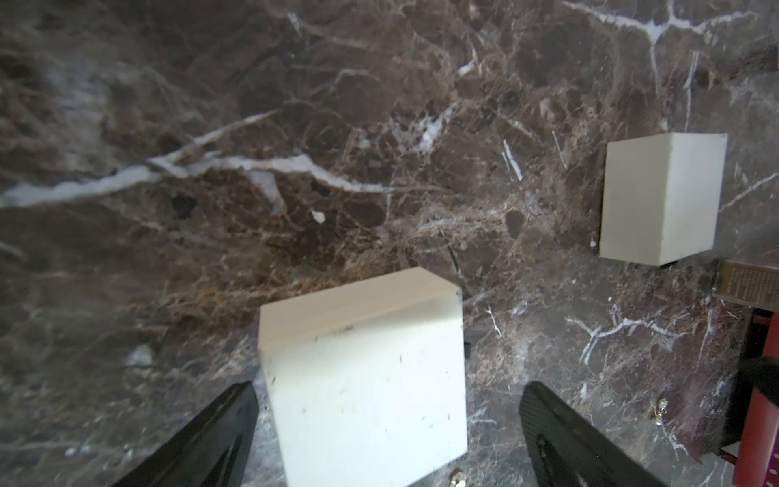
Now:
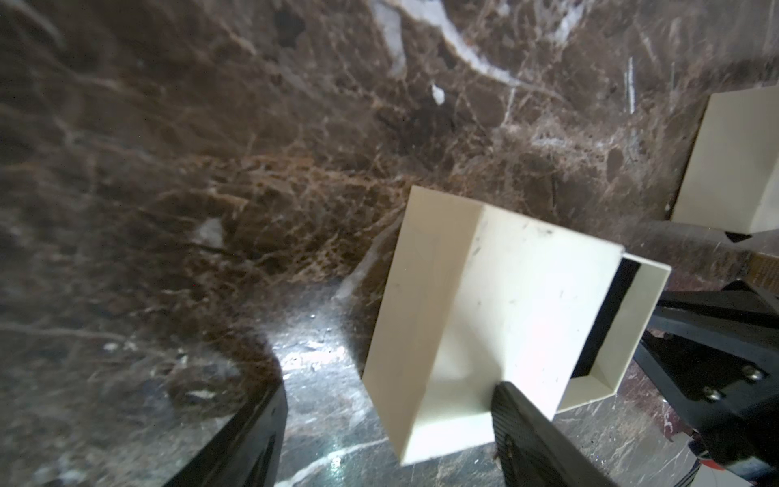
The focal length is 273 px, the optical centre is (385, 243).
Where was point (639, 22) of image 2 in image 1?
[504, 113]
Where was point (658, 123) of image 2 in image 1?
[554, 180]
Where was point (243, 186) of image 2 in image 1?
[163, 317]
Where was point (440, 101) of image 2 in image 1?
[321, 220]
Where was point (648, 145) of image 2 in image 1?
[550, 199]
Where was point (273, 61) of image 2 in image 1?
[175, 230]
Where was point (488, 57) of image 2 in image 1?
[359, 179]
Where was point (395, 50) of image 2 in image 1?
[274, 197]
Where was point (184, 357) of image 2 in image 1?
[129, 451]
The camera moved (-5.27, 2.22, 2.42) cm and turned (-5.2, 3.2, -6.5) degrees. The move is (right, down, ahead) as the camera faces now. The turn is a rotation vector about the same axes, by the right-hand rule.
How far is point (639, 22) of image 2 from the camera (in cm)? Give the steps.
Match in image 1: (504, 113)
Lens distortion: small, but non-square pixels can throw off triangulation
Estimated depth ≈ 12.8 cm
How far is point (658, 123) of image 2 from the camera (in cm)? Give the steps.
Match in image 1: (554, 180)
Lens distortion: small
Corrected for the turn = (554, 180) rotated by (5.2, -3.2, 6.5) degrees = (544, 175)
Parallax in x = 544 − 658 = -114 px
Pixels from centre = 544 − 385 = 159 px
Depth = (focal length × move right − pixels from centre × move ahead) ÷ parallax = (273 × (-5.27) − 159 × 2.42) ÷ (-114) = (-1438.71 − 384.78) ÷ (-114) = -1823.49 ÷ (-114) = 16.0 cm
